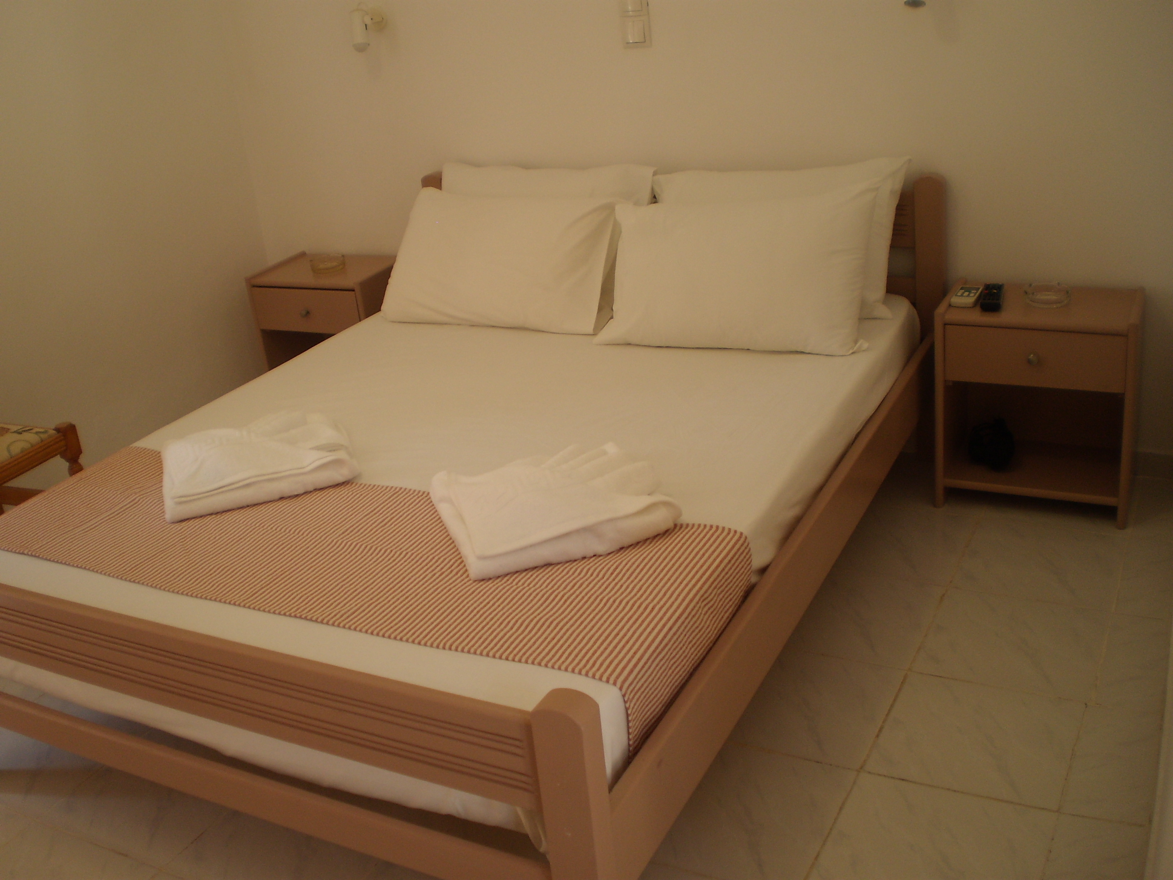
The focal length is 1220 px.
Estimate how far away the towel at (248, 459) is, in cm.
257.9
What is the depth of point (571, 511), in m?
2.22
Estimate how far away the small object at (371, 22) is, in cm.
356.1
